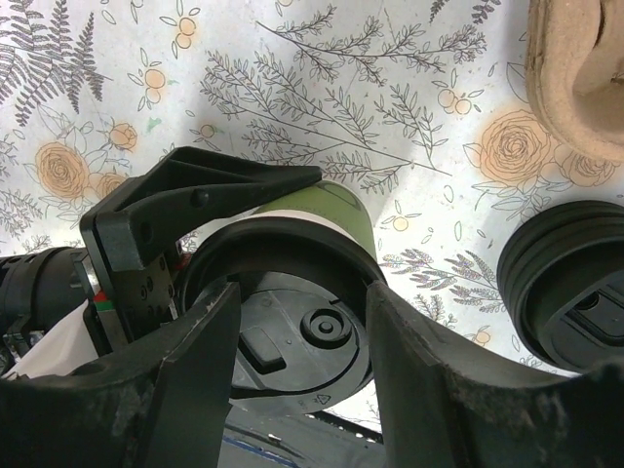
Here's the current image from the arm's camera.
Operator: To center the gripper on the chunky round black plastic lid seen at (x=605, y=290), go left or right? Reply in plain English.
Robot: The chunky round black plastic lid seen at (x=605, y=290) is positioned to the gripper's right.
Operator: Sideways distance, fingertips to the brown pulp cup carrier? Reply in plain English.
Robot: In the left-right direction, the brown pulp cup carrier is displaced from the claw by 5.6 inches right.
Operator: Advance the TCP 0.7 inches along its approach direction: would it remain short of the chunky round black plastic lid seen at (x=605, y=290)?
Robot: yes
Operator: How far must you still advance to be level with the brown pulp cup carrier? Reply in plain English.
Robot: The remaining forward travel before the fingers are even with the brown pulp cup carrier is 4.0 inches.
